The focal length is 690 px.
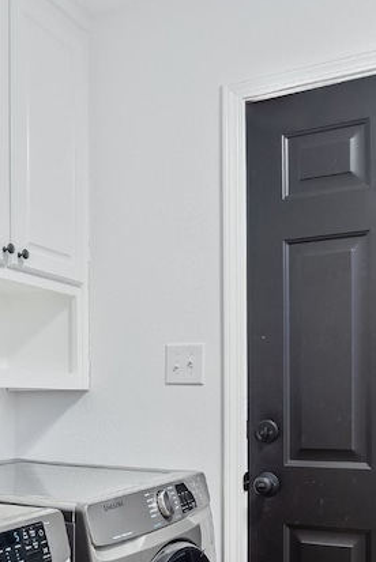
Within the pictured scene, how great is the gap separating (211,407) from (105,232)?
0.68 meters

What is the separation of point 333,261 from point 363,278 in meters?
0.09

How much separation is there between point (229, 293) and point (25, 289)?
624mm

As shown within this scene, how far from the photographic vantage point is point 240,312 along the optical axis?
80.9 inches

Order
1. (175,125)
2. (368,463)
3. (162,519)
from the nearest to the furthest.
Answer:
(162,519), (368,463), (175,125)

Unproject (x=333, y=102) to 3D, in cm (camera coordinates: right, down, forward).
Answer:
(39, -48, 205)

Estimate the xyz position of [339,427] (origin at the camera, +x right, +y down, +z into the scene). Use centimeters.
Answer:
(42, 41, 191)

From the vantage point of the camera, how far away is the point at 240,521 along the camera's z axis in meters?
1.96

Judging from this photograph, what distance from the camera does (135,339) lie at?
2188 mm

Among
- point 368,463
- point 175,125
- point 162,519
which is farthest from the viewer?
point 175,125

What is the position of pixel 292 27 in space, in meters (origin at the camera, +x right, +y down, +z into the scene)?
(0.29, -0.71, 2.13)

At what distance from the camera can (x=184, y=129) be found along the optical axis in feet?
7.28

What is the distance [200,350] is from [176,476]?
0.44m

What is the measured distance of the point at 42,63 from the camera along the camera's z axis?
213 cm

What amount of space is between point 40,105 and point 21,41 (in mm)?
178

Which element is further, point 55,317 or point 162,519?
point 55,317

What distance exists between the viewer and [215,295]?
210 centimetres

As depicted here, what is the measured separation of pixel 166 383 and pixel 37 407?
501 mm

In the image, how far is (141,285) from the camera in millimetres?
2204

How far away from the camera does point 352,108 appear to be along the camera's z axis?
202cm

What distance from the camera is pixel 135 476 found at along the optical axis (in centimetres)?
177

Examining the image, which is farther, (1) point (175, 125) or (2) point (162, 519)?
(1) point (175, 125)

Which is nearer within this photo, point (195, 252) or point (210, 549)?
point (210, 549)
